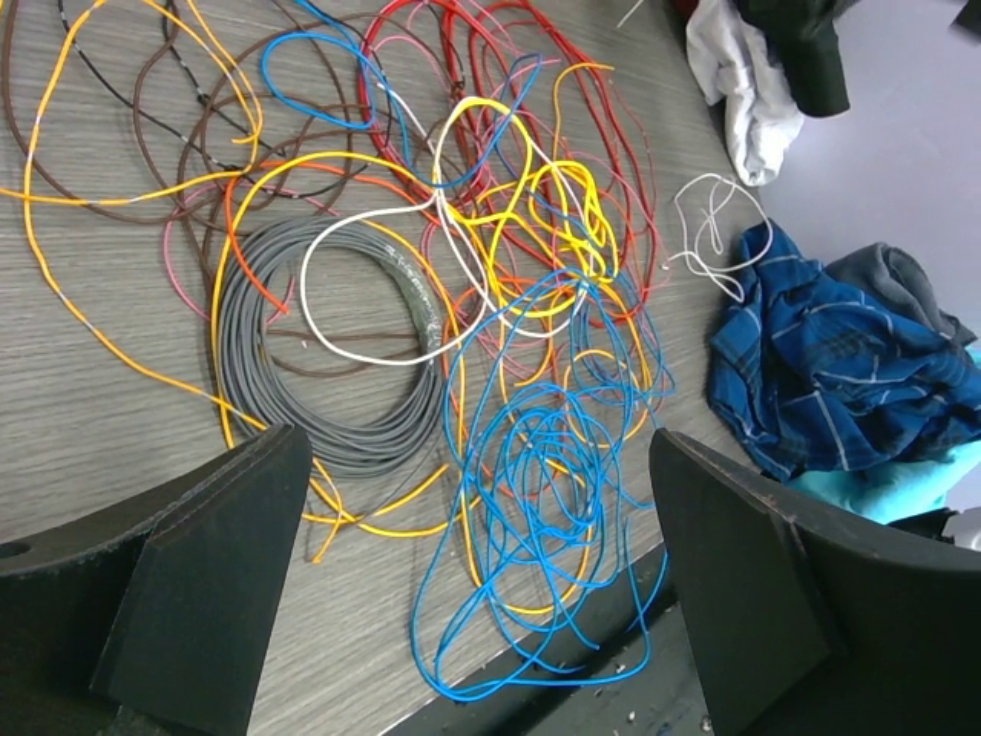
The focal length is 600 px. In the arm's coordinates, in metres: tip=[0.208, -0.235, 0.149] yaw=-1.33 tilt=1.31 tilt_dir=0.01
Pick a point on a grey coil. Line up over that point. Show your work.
Grey coil: at (365, 451)
Where the gripper would land: (263, 501)
Error right in the picture: about 0.040 m
Error up in the picture: about 0.024 m
Picture right, in the arm's axes = (cos(yaw), sin(yaw)) = (cos(-1.33), sin(-1.33)) = (0.238, -0.971)
Picture up, in the arm's axes = (-sin(yaw), cos(yaw)) = (0.971, 0.238)
Move = error right * picture right + error up * picture up = 0.040 * (0.238, -0.971) + 0.024 * (0.971, 0.238) = (0.033, -0.033) m
Goal = tip + move = (0.208, -0.235) + (0.033, -0.033) = (0.241, -0.268) m
Length of the move = sqrt(0.033^2 + (-0.033)^2) = 0.047 m
Already lined up (within 0.02 m)? 0.047 >= 0.02, so no
